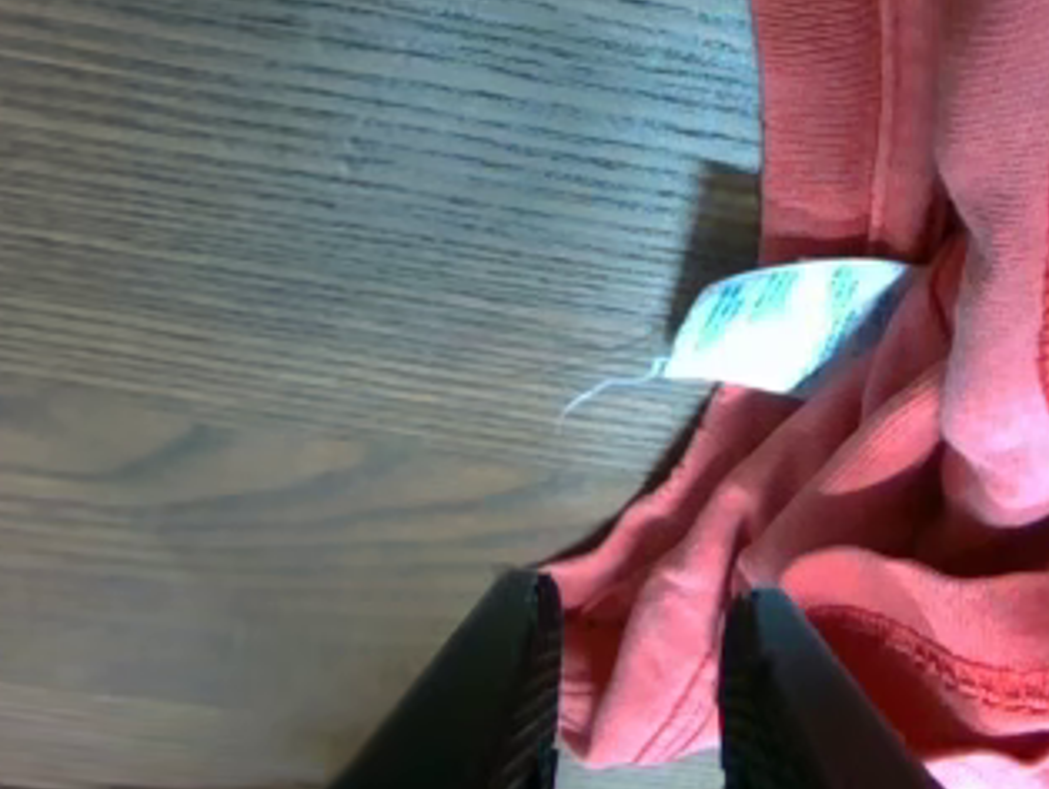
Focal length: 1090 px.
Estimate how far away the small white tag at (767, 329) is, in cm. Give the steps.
Actual size ≈ 3.0 cm
Opposite edges: (677, 335), (884, 322)
Size in pixels = √((884 - 677)² + (335 - 322)²) = 207 px
Depth = focal length × actual size / size in pixels = 1090 × 3.0 / 207 = 15.8 cm
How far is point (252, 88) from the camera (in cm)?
13.5
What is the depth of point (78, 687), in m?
0.26
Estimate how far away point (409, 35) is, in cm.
12.9
